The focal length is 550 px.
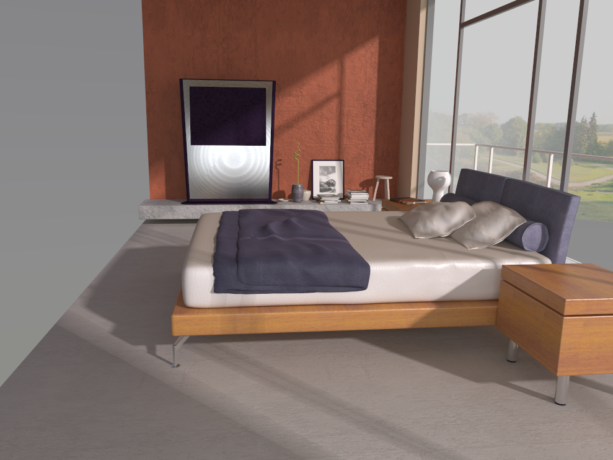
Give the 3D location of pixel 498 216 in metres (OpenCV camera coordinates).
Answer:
(1.28, -0.09, 3.68)

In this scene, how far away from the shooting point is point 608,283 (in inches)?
112

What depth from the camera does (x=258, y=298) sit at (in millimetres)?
3124

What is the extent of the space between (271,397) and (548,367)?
1.38m

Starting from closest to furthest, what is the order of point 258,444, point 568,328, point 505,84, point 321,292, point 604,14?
point 258,444, point 568,328, point 321,292, point 604,14, point 505,84

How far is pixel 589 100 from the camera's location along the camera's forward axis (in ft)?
68.7

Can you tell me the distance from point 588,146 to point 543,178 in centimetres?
201

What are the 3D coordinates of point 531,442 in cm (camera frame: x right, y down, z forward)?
(98, 93, 240)

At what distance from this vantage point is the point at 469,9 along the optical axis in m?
22.7

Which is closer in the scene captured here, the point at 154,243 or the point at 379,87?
the point at 154,243

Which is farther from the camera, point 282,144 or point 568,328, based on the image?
point 282,144

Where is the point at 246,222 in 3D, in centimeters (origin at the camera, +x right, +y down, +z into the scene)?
(-46, -6, 420)

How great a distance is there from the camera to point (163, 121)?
7.34 metres

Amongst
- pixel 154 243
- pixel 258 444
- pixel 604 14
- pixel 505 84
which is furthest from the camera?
pixel 505 84

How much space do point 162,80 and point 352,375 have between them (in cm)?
549

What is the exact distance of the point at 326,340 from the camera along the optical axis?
3479mm

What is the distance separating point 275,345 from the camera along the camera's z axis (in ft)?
11.1

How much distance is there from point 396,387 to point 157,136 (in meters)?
5.53

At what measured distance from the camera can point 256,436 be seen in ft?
7.92

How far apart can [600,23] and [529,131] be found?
63.5 feet

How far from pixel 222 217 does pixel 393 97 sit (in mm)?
4128

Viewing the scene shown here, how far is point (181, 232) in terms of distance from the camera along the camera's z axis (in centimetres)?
667

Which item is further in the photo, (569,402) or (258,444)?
(569,402)
